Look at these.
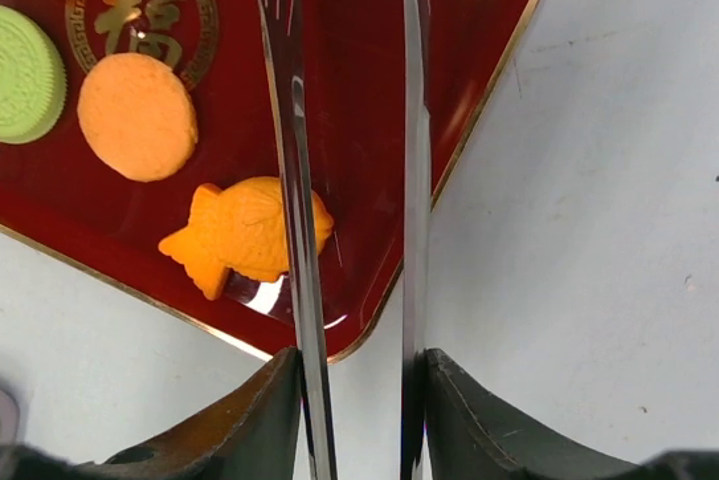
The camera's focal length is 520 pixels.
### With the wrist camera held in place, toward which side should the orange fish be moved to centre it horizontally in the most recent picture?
Right

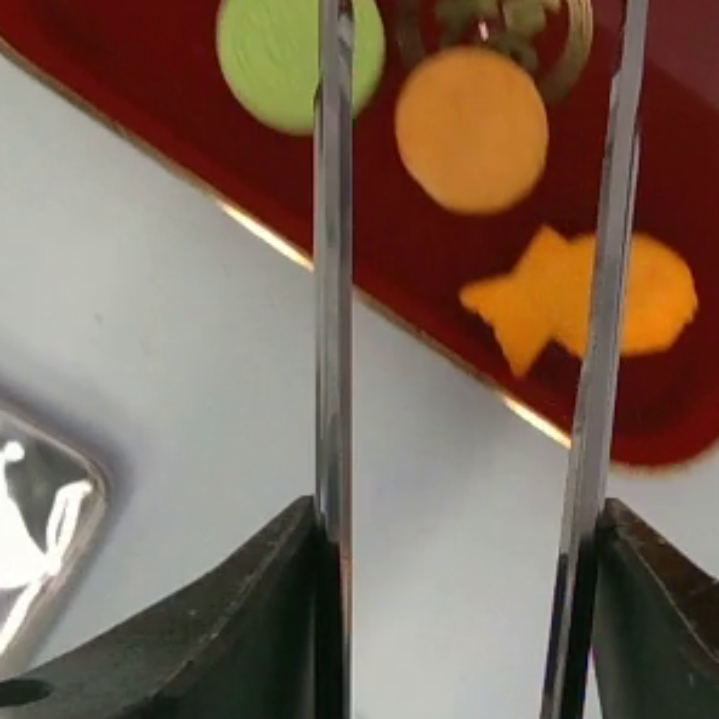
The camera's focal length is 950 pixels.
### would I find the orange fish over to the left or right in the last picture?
Right

